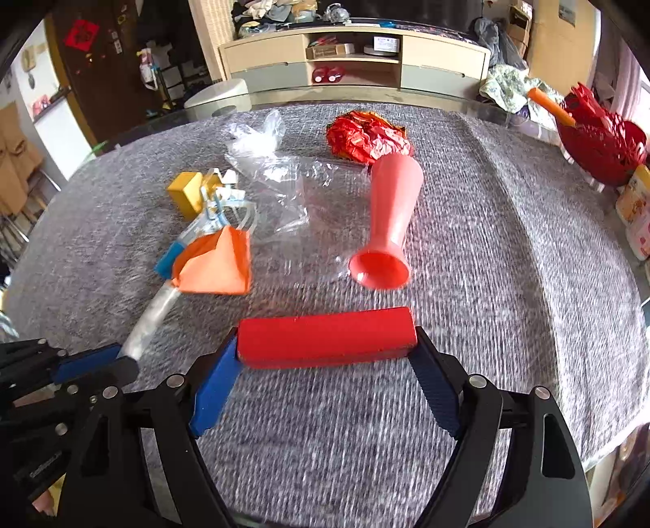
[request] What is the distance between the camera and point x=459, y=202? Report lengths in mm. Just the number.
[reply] 171
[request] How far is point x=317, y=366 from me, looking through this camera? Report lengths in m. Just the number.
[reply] 0.108
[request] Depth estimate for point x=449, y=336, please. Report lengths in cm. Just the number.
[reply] 11.9
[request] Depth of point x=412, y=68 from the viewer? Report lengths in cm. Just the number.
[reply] 94.8
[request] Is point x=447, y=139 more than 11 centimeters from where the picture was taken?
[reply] Yes.
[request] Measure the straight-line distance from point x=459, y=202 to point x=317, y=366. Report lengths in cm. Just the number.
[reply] 15.8
